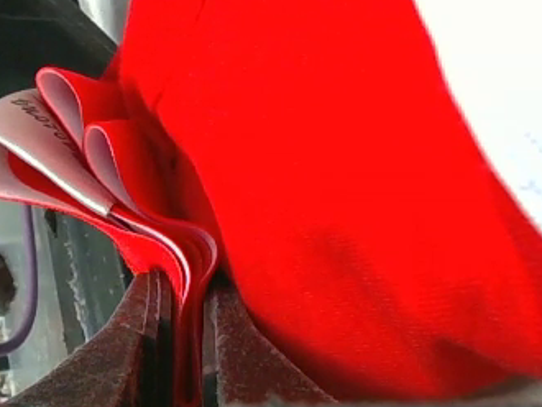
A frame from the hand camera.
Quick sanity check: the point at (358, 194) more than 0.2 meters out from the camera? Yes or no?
no
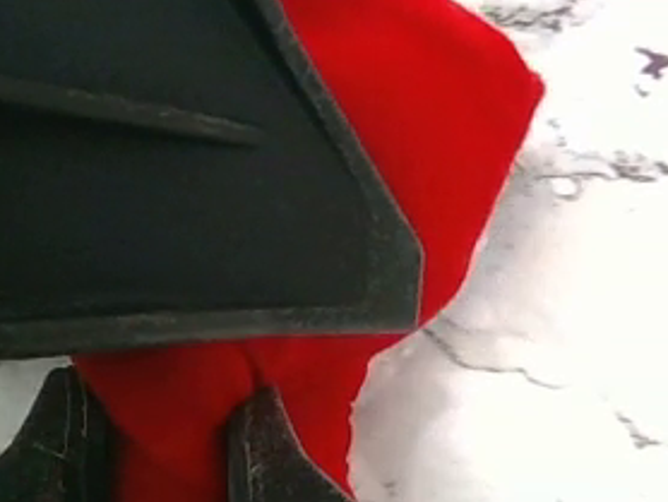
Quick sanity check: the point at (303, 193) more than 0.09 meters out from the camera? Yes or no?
yes
